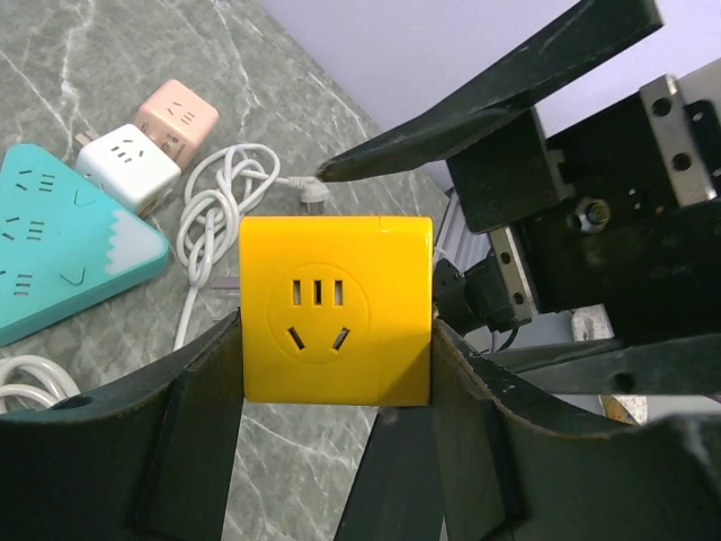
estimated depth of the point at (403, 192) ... 69.1 cm
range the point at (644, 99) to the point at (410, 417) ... 40.9 cm
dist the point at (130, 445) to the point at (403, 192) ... 65.0 cm
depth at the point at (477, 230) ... 20.8 cm
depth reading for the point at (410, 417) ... 49.3 cm
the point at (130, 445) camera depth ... 6.9 cm
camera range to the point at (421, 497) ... 45.9 cm
